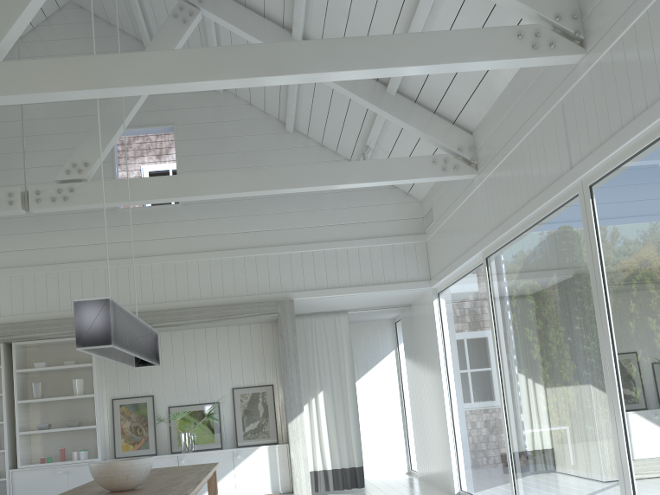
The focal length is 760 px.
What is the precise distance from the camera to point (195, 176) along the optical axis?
6.75 metres

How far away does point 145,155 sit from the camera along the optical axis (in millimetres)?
12689

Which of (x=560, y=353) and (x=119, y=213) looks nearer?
(x=560, y=353)

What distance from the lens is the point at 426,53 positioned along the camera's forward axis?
15.2 feet

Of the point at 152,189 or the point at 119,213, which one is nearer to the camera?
the point at 152,189

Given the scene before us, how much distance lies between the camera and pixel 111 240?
888cm

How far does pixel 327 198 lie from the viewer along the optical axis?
30.2ft

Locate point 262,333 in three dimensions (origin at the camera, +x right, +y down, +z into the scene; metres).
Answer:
(-0.82, 1.04, 9.14)

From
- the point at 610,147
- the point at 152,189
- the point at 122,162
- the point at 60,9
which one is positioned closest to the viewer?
the point at 610,147

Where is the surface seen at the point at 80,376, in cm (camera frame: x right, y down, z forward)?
(-302, 155, 899)

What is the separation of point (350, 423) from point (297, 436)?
5.20 ft

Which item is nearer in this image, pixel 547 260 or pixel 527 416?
pixel 547 260

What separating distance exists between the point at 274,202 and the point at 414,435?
4.04m

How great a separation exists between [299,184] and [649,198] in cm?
332

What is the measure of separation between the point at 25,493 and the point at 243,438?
2.54 meters

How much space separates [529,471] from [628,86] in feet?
10.8

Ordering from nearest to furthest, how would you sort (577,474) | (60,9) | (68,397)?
(577,474) → (68,397) → (60,9)

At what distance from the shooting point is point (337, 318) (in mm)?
10266

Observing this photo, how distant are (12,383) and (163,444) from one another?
1.93 meters

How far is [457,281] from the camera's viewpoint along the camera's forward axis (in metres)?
8.20

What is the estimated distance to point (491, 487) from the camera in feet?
24.3

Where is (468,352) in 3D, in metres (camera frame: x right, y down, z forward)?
(1.44, 1.10, 7.95)

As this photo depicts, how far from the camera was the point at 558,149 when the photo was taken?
5.20 m
